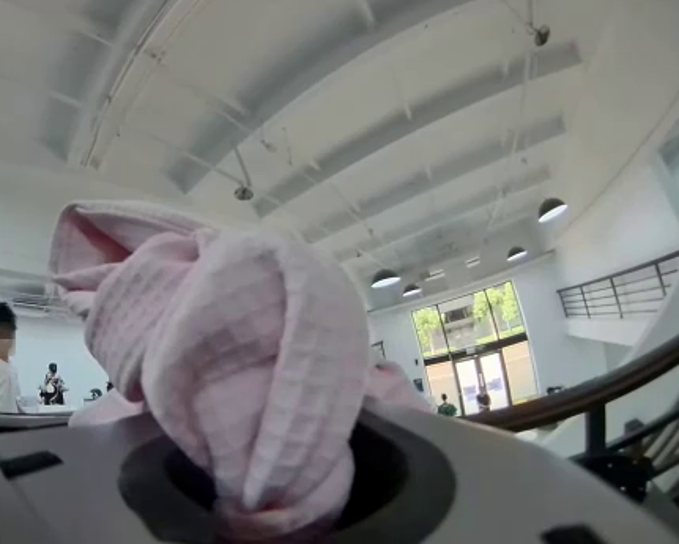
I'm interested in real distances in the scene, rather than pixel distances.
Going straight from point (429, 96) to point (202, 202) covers 3.23 meters.
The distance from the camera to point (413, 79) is 2.24 meters.
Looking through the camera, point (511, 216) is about 5.31 meters away.
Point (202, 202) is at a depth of 2.74 meters.
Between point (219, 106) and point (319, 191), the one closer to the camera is point (219, 106).
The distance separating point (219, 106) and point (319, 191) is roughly 2.13 meters.
